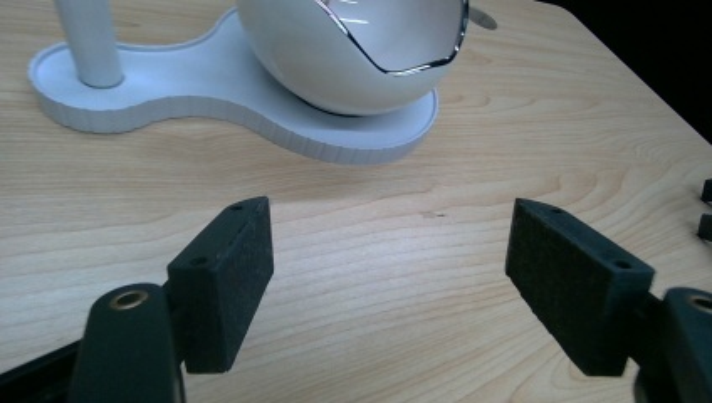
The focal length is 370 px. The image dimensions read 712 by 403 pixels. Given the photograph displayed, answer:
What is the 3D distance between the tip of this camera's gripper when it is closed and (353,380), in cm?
8.5

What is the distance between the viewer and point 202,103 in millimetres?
208

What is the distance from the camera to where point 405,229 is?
0.22 metres

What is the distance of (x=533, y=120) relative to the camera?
0.35 m

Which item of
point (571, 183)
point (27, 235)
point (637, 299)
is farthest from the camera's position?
point (571, 183)

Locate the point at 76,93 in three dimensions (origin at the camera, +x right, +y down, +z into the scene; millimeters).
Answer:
(-139, -54, 180)

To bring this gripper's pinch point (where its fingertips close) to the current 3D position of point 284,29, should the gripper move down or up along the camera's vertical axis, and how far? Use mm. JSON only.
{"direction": "up", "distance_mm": 89}

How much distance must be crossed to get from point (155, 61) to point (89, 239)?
11.2 cm

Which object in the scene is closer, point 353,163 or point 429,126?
point 353,163

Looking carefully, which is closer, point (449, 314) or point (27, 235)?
point (27, 235)

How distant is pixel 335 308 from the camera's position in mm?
176

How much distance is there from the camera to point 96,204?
0.17 meters

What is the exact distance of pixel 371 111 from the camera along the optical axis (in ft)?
0.69

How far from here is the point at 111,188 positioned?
0.566 feet

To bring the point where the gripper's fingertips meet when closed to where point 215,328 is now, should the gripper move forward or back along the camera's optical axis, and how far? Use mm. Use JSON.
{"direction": "back", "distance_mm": 46}

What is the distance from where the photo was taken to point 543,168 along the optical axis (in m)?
0.30

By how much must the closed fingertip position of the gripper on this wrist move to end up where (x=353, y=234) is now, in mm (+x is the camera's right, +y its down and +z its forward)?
(-11, 11, 90)

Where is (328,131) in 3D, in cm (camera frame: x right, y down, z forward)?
(-1.7, -4.3, 22.4)

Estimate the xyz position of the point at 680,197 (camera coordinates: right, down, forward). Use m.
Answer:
(0.320, -0.005, 0.357)

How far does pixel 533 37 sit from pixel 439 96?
0.26 meters

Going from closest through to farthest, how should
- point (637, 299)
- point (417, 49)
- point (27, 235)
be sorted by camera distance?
point (637, 299), point (27, 235), point (417, 49)

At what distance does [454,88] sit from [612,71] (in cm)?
32.5

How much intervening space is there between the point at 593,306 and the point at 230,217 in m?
0.08

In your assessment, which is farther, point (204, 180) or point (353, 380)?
point (204, 180)

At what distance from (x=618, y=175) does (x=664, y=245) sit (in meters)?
0.07

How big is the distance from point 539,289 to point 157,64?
8.84 inches

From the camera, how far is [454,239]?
22.6cm
